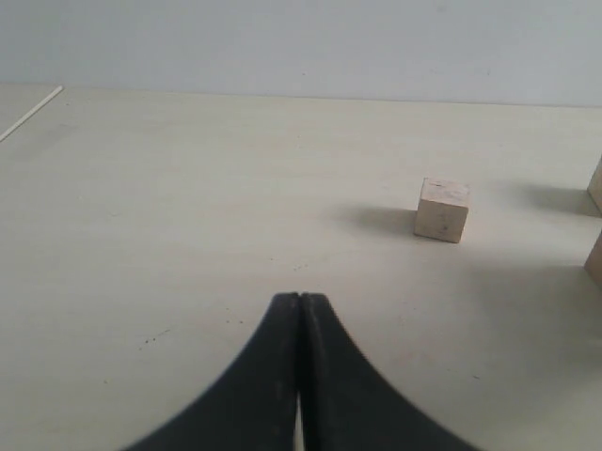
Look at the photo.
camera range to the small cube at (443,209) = 15.5 inches
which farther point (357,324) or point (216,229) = point (216,229)
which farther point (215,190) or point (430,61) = point (430,61)
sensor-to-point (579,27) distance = 23.3 inches
